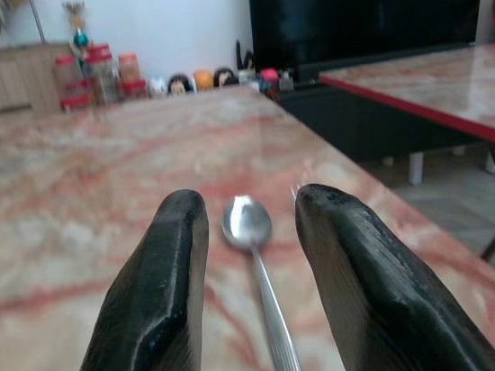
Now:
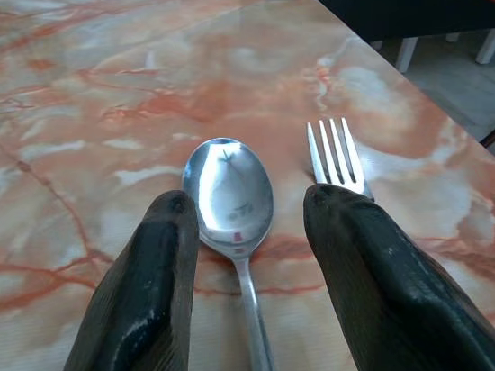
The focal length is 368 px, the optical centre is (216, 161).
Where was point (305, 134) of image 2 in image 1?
[292, 198]
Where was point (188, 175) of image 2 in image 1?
[225, 215]
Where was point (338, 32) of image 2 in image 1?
[319, 145]
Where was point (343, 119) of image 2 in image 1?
hidden
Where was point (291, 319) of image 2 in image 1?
[280, 271]
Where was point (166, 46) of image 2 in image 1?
[207, 160]
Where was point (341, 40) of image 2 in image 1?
[320, 149]
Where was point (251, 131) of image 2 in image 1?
[261, 199]
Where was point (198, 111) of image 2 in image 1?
[229, 192]
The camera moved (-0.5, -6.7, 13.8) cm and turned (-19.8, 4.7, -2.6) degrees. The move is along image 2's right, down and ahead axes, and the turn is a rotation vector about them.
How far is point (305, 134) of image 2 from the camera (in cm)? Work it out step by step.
In image 1: (292, 198)
Lens distortion: small
With the camera's turn undone = (292, 198) rotated by (19.8, -4.7, 2.6) degrees = (263, 72)
Shift in y = 72 − 134 = -62 px
Pixels from centre = 72 − 161 = -89 px
Depth = (focal length × move down − pixels from centre × move ahead) ÷ shift = (368 × (-6.7) − (-89) × 13.8) ÷ (-62) = (-2465.6 − (-1228.2)) ÷ (-62) = -1237.4 ÷ (-62) = 20.0 cm
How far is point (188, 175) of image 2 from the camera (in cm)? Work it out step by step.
In image 1: (225, 215)
Lens distortion: small
With the camera's turn undone = (225, 215) rotated by (19.8, -4.7, 2.6) degrees = (195, 86)
Shift in y = 86 − 175 = -89 px
Pixels from centre = 86 − 161 = -75 px
Depth = (focal length × move down − pixels from centre × move ahead) ÷ shift = (368 × (-6.7) − (-75) × 13.8) ÷ (-89) = (-2465.6 − (-1035)) ÷ (-89) = -1430.6 ÷ (-89) = 16.1 cm
